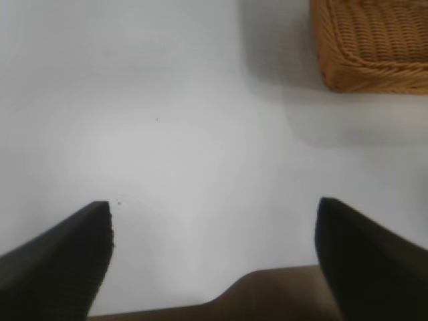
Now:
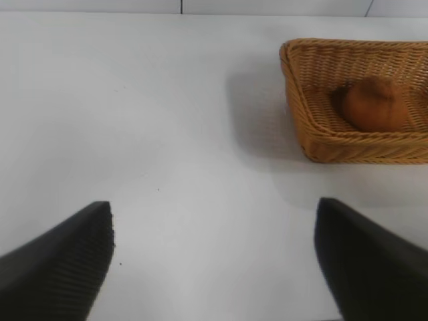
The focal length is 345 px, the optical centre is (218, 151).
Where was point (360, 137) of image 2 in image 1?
[396, 69]
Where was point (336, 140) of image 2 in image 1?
[366, 72]
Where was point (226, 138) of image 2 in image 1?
[235, 59]
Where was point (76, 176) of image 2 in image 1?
[64, 101]
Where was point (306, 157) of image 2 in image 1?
[325, 85]
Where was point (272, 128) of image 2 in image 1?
[289, 47]
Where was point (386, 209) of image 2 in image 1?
[408, 148]
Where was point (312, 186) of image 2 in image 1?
[329, 120]
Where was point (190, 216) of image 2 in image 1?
[192, 150]
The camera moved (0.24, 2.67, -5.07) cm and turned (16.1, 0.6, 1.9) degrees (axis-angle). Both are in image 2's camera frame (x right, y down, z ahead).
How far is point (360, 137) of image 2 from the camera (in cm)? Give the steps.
In image 1: (396, 69)
Lens distortion: small
Corrected for the turn = (396, 69) rotated by (-16.1, -0.6, -1.9) degrees = (385, 162)
Parallax in x = 385 - 360 = 25 px
Pixels from centre = 385 - 218 = 167 px
Depth = (focal length · move right - pixels from centre · move ahead) / parallax = (345 · 0.24 - 167 · (-5.07)) / 25 = (82.8 - (-846.69)) / 25 = 929.49 / 25 = 37.2 cm
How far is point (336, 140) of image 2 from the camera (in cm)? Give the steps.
In image 1: (366, 72)
Lens distortion: small
Corrected for the turn = (366, 72) rotated by (-16.1, -0.6, -1.9) degrees = (357, 166)
Parallax in y = 166 - 140 = 26 px
Pixels from centre = 166 - 151 = 15 px
Depth = (focal length · move down - pixels from centre · move ahead) / parallax = (345 · 2.67 - 15 · (-5.07)) / 26 = (921.15 - (-76.05)) / 26 = 997.2 / 26 = 38.4 cm
